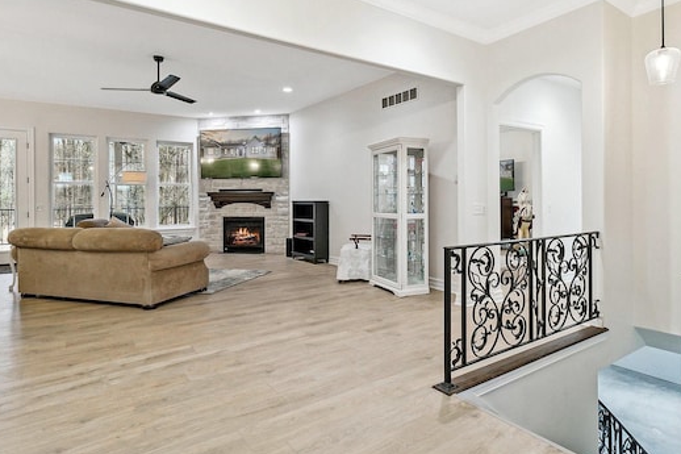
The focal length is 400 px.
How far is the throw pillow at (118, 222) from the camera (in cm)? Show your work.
Opposite edges: (107, 223), (132, 225)
Actual span ≈ 35.5 cm
Apparent span = sqrt((132 - 107)^2 + (225 - 223)^2) = 25 px
Depth = focal length * actual span / apparent span = 400 * 35.5 / 25 = 568.0 cm
